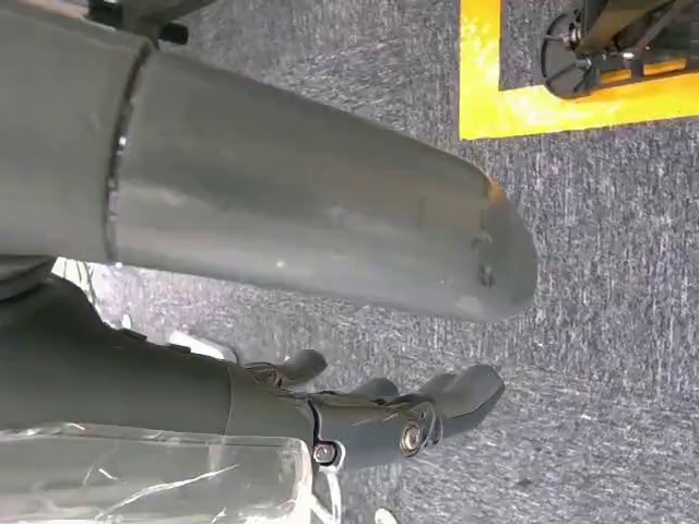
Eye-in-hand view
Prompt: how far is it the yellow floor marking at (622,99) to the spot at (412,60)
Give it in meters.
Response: about 0.327 m

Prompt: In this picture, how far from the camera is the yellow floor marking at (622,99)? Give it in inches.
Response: about 21.2 in

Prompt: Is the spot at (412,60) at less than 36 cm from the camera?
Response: no

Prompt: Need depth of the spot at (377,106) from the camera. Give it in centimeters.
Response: about 79.9 cm

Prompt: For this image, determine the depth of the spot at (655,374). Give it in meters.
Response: about 0.536 m

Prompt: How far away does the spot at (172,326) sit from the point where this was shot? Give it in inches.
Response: about 53.3 in

